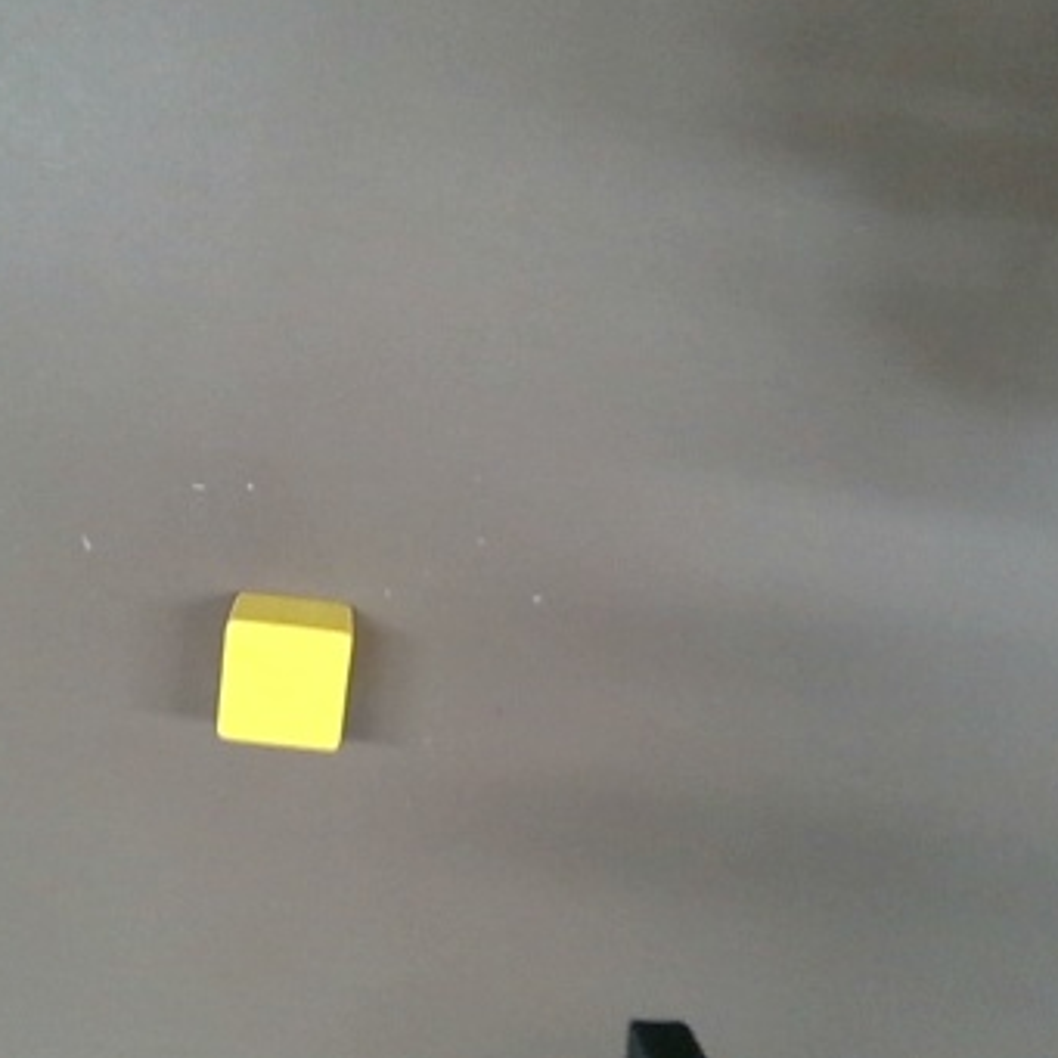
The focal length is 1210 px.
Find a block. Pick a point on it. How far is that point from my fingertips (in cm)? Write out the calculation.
Where the fingertips would meet: at (285, 1050), depth: about 16.4 cm
Block: at (286, 671), depth: about 48.0 cm
Ahead = object depth - fingertip depth = 48.0 - 16.4 = 31.6 cm
Right of the fingertips: about -2.0 cm
Down from the fingertips: about -3.6 cm
Distance = sqrt(ahead^2 + right^2 + down^2) = sqrt(31.6^2 + (-2.0)^2 + (-3.6)^2) = 31.9 cm
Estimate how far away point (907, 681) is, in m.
0.528
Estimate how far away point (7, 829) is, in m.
0.548
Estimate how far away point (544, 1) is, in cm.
45.8
